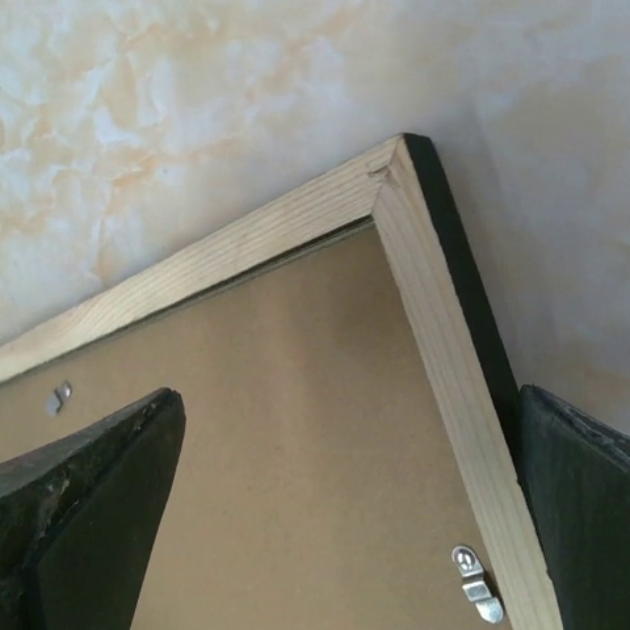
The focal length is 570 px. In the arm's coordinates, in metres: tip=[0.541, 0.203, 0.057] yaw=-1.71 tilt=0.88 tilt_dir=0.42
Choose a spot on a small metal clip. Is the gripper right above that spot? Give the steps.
Small metal clip: pixel (477, 589)
Spot straight below the gripper: (394, 376)
Gap right in the image ≈ 0.028 m
Gap up in the image ≈ -0.061 m
Image right, in the arm's axes = (cos(yaw), sin(yaw)) = (cos(-1.71), sin(-1.71)) = (-0.139, -0.990)
Image up, in the arm's axes = (-sin(yaw), cos(yaw)) = (0.990, -0.139)
Move = gap right × image right + gap up × image up = 0.028 × (-0.139, -0.990) + (-0.061) × (0.990, -0.139) = (-0.064, -0.019) m
Target = tip + move = (0.541, 0.203) + (-0.064, -0.019) = (0.477, 0.184) m
Distance to move = √((-0.064)² + (-0.019)²) = 0.067 m
Lined up (within 0.02 m)? 0.067 ≥ 0.02, so no
